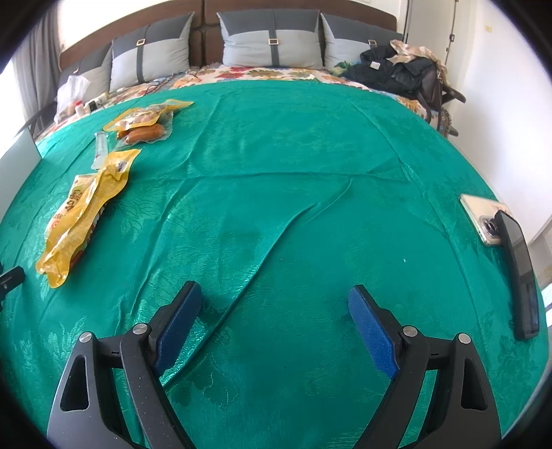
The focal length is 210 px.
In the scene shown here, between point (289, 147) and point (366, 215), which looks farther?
point (289, 147)

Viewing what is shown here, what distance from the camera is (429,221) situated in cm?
15.9

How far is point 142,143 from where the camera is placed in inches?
8.85

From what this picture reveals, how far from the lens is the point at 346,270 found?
130 mm

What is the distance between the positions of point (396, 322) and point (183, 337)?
0.094m

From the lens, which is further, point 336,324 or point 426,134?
point 426,134

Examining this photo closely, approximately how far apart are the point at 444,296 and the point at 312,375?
114 millimetres

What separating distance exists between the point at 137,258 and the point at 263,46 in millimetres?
1195

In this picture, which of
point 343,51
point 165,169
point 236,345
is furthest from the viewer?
point 343,51

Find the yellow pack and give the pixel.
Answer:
[83,207]

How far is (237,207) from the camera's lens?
159 mm

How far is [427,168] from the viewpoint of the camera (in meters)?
0.218

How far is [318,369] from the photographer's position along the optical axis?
94 millimetres

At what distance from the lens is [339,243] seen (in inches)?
5.62

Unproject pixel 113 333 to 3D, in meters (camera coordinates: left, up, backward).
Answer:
(0.101, -0.066, -0.094)

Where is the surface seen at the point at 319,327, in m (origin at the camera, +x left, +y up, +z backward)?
(-0.026, -0.055, -0.108)

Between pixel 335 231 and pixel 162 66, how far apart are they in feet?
4.232

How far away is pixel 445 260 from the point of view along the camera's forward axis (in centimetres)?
13.5
